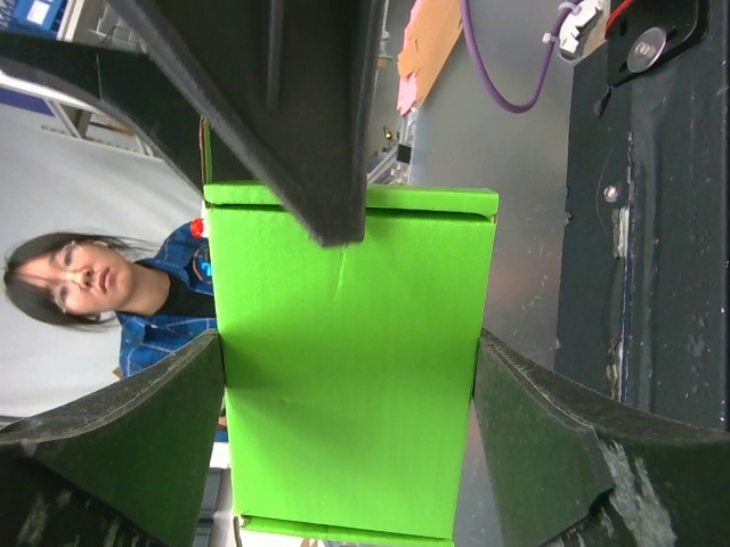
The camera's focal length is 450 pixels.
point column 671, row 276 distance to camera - 26.9 centimetres
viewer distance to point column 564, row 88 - 40.0 centimetres
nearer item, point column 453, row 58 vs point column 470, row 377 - point column 470, row 377
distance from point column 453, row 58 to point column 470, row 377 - 64.9 centimetres
